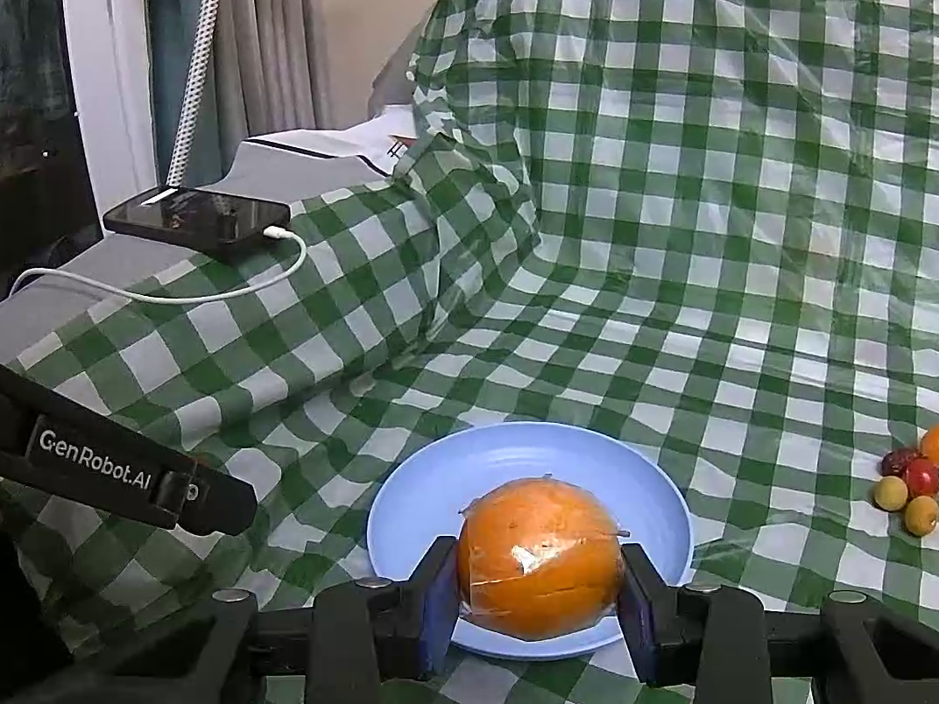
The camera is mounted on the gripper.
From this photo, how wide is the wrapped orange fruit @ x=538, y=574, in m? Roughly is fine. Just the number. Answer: 0.03
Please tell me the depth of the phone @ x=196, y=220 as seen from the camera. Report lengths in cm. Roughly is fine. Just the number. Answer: 43
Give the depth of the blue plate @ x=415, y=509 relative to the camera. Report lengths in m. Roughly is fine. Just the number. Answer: 0.41
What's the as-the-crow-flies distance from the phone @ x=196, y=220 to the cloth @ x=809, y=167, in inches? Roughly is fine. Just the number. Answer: 22
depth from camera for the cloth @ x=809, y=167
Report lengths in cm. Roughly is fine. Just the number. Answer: 60
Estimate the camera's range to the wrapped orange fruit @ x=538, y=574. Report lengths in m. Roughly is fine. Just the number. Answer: 0.12
